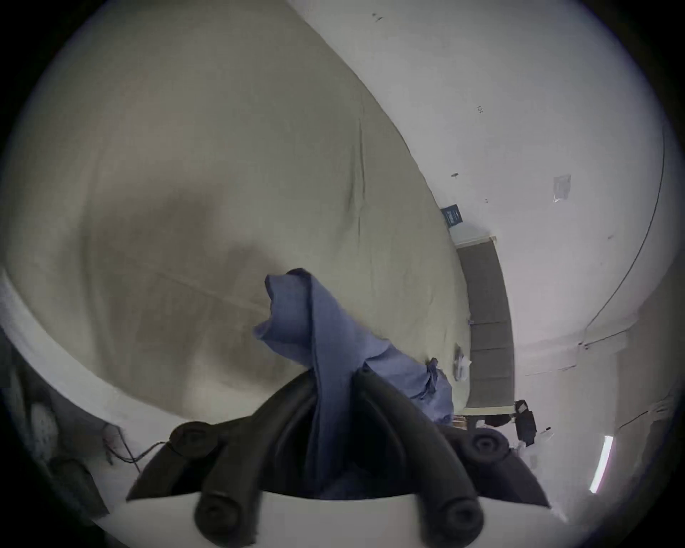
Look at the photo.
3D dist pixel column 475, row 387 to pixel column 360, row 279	103.8 centimetres
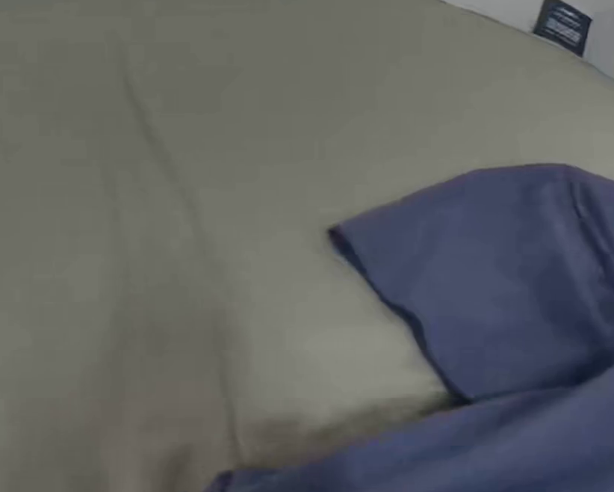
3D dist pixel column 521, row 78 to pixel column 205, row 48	40.1 centimetres
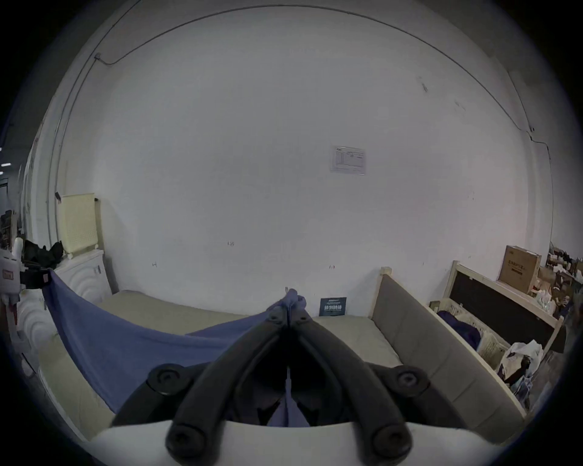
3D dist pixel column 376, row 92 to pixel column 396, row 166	51.5 centimetres
